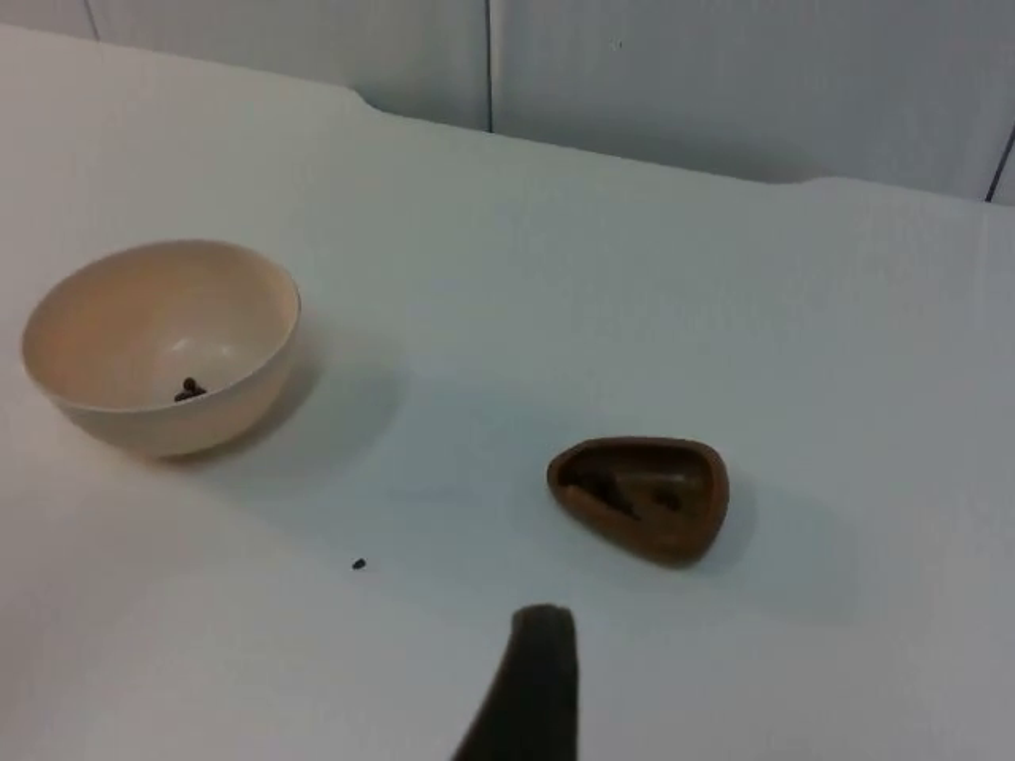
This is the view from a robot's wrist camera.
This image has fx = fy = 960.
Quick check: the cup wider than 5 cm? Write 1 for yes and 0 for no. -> 1
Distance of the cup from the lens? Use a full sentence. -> From where the picture was taken, the cup is about 52 cm away.
